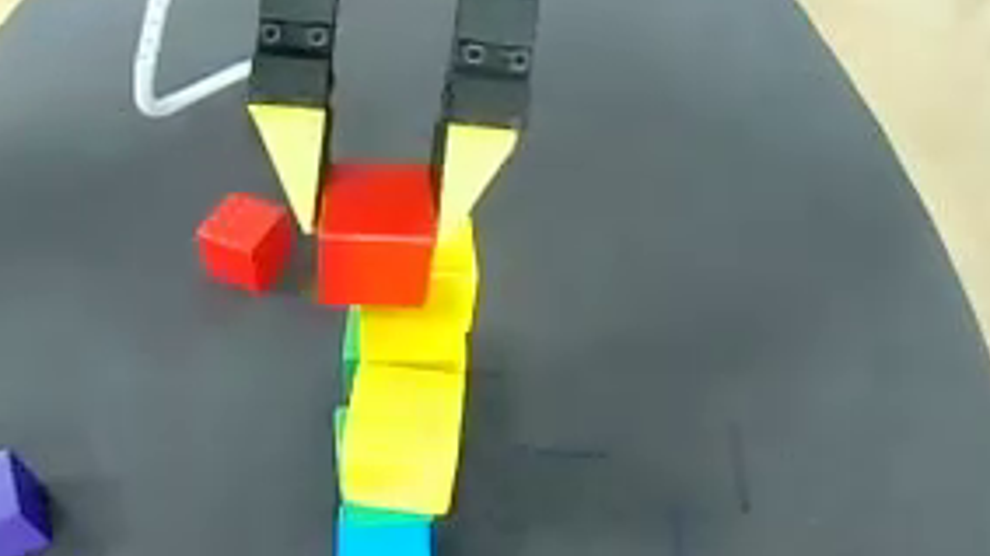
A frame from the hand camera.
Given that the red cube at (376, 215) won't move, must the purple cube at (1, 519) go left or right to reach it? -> right
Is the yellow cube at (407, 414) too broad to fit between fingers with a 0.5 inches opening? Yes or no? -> yes
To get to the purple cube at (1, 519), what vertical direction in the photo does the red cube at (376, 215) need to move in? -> down
